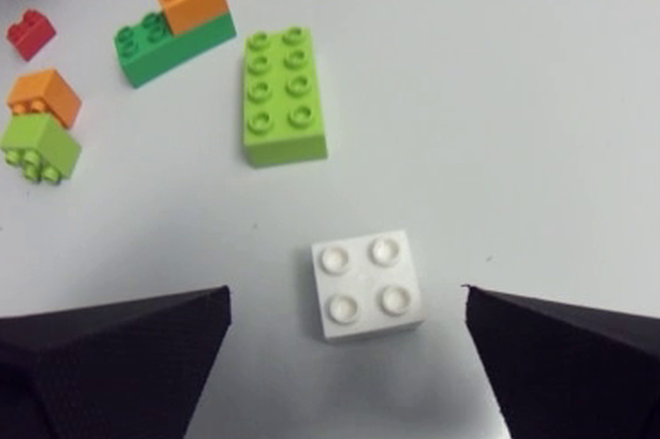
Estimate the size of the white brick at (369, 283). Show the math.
True span ≈ 3.2 cm
Edges: (318, 292), (417, 276)
Span in pixels = √((417 − 318)² + (292 − 276)²) = 100 px
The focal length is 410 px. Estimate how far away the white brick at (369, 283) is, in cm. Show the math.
Depth = focal length × true span ÷ span in pixels = 410 × 3.2 ÷ 100 = 13.1 cm
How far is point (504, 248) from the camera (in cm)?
14.9
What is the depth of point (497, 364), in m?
0.092
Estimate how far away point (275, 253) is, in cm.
15.0
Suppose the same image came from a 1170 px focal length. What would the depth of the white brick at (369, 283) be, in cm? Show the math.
Depth = focal length × true span ÷ span in pixels = 1170 × 3.2 ÷ 100 = 37.4 cm
